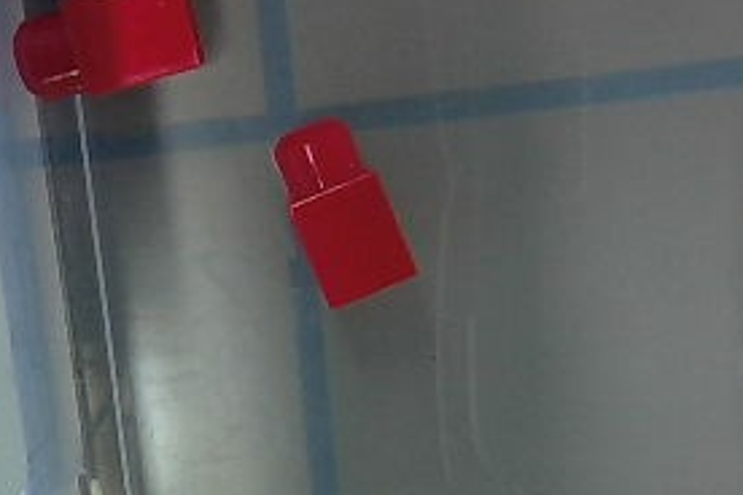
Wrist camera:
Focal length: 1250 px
1. the depth at the red block at pixel (343, 213)?
39.8 cm
2. the red block at pixel (343, 213), width
3.1 cm
3. Tell me the actual length of the red block at pixel (343, 213).
5.7 cm
